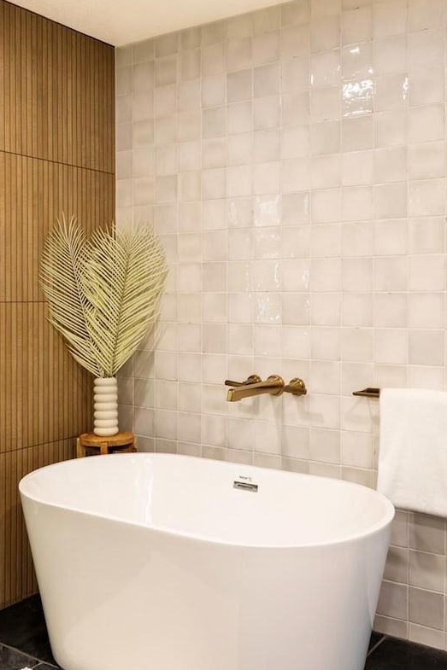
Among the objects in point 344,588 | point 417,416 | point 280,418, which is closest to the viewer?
point 344,588

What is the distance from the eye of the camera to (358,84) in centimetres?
283

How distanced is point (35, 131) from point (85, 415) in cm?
133

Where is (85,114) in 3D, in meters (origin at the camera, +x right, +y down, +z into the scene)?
(-0.66, -1.05, 3.42)

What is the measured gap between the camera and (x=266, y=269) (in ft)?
10.2

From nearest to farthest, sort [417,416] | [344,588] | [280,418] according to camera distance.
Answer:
[344,588], [417,416], [280,418]

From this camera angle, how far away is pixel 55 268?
3.24 metres

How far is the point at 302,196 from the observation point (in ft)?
9.79

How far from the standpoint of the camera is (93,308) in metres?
3.27

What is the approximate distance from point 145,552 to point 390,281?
1375mm

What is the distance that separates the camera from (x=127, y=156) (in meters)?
3.54

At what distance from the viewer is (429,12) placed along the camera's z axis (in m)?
2.66

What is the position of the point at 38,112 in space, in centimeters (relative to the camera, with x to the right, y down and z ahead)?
(-82, -98, 318)

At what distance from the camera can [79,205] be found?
3398 mm

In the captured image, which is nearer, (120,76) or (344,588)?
(344,588)

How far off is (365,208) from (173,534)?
1476 millimetres

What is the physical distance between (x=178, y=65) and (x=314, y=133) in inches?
32.4

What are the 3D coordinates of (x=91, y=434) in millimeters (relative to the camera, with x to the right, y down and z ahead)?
(-613, 462, 3320)

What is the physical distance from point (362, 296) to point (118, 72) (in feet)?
5.65

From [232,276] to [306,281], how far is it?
1.22 feet

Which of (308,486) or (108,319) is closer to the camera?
(308,486)

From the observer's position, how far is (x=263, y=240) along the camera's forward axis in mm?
3095
